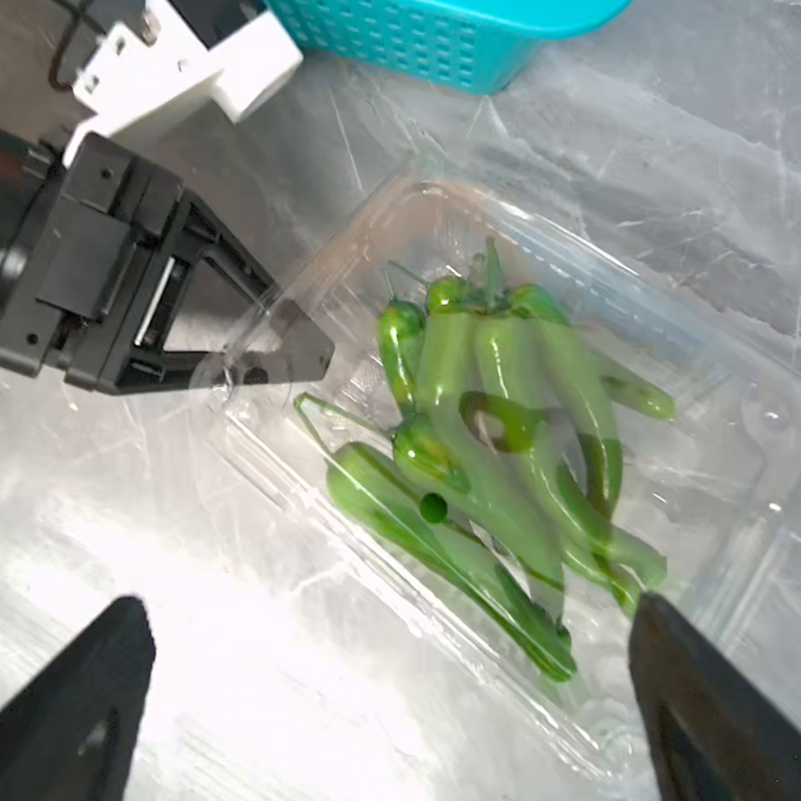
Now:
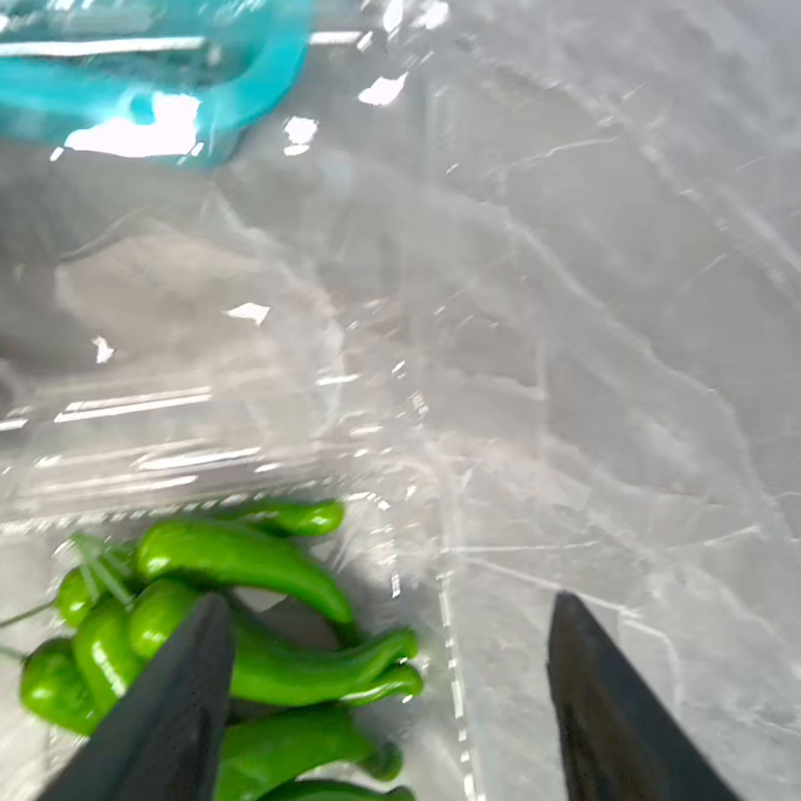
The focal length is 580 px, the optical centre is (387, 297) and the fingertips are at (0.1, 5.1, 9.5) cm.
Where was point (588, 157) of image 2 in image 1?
out of view
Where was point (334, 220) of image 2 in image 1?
[597, 142]
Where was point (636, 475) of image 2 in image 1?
out of view
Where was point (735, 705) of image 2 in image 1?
out of view
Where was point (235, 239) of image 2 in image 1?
[502, 147]
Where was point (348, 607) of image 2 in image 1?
[609, 478]
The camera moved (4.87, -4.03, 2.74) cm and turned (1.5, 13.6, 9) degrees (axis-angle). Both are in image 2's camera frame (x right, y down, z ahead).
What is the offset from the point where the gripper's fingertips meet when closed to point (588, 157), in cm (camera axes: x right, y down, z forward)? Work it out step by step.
In image 1: out of view, so can't triangulate
Depth ≈ 31.1 cm
Right of the camera ≈ 10.8 cm
Down from the camera ≈ -7.0 cm
From the fingertips = (right, down, depth) − fingertips = (10.8, -7.0, 31.1) − (0.1, 5.1, 9.5) = (10.7, -12.1, 21.6) cm
If I closed now, would that point be between the fingertips? no
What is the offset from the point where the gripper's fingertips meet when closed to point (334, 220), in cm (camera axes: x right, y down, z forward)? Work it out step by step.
In image 1: (597, 142)
Lens distortion: small
Without the rotation = (597, 142) rotated by (-1.5, -13.6, -9) degrees = (427, 147)
Shift in x = 427 − 334 = 93 px
Pixels from centre = 427 − 387 = 40 px
Depth = (focal length × move right − pixels from centre × move ahead) / shift = (580 × 4.87 − 40 × 2.74) / 93 = (2824.6 − 109.6) / 93 = 2715 / 93 = 29.2 cm
Right of the camera ≈ -2.7 cm
Down from the camera ≈ -3.6 cm
From the fingertips = (right, down, depth) − fingertips = (-2.7, -3.6, 29.2) − (0.1, 5.1, 9.5) = (-2.8, -8.7, 19.7) cm
If I closed now, would that point be between the fingertips? no
